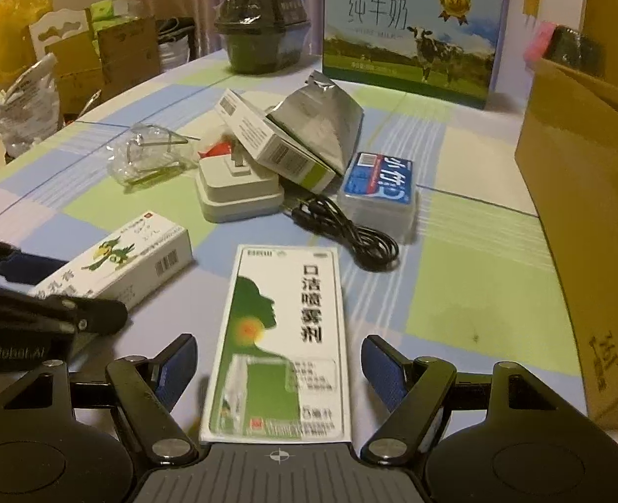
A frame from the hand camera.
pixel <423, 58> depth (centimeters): 48.4
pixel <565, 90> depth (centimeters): 23.3
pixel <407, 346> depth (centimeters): 19.1
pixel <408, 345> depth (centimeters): 19.1
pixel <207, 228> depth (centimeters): 25.9
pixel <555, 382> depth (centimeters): 16.8
